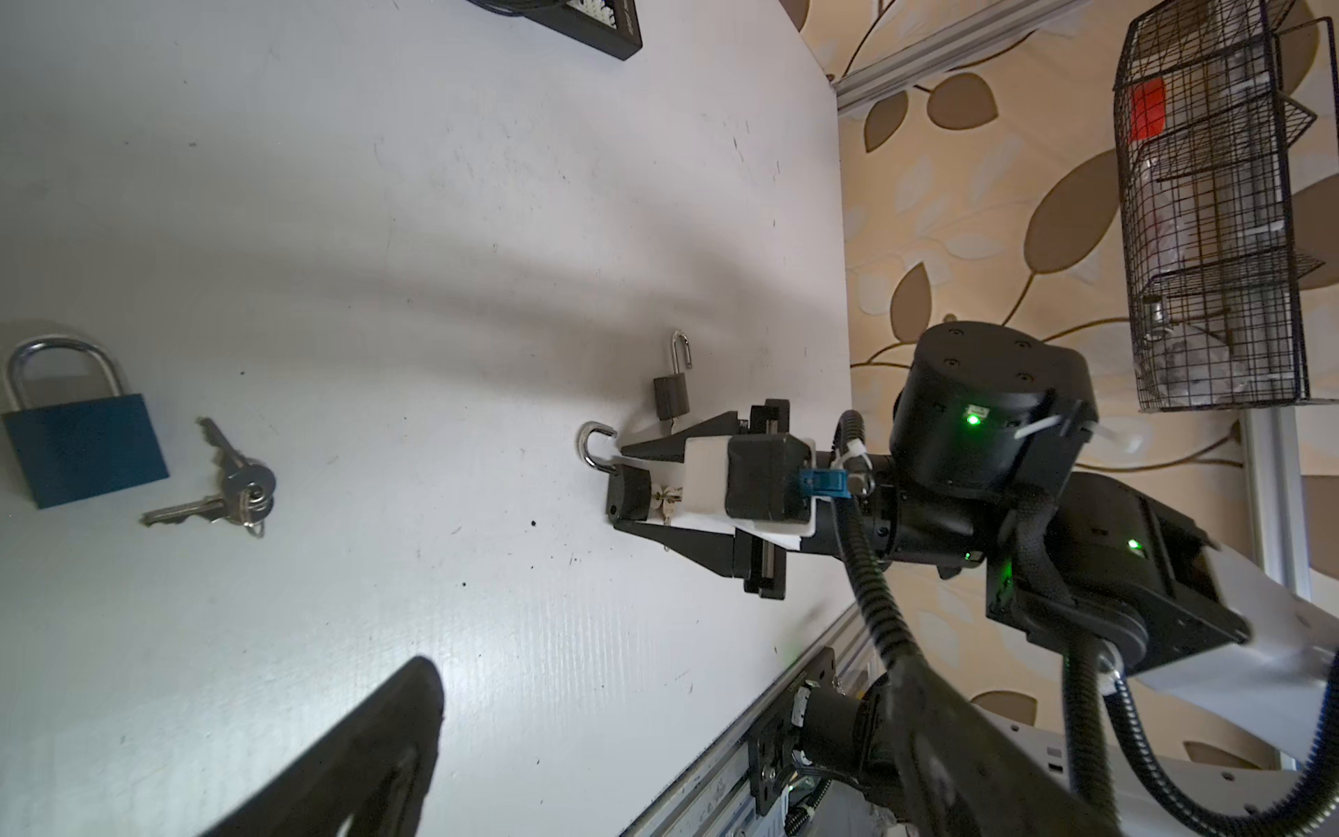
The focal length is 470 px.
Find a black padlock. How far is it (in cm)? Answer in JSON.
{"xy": [671, 388], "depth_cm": 33.1}
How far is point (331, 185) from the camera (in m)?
0.183
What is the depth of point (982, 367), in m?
0.202
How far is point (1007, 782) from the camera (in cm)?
6.3
